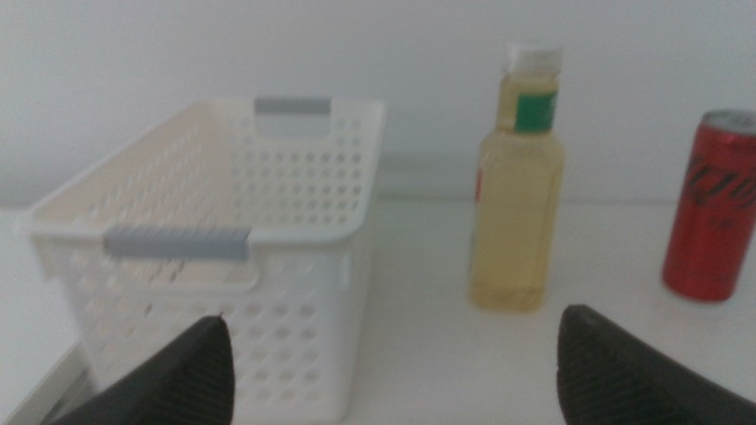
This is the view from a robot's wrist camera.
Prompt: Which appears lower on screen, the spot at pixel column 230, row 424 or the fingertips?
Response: The spot at pixel column 230, row 424.

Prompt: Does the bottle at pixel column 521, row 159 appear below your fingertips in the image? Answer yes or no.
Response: No.

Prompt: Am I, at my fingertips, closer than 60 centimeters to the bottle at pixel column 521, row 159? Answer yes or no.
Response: Yes.

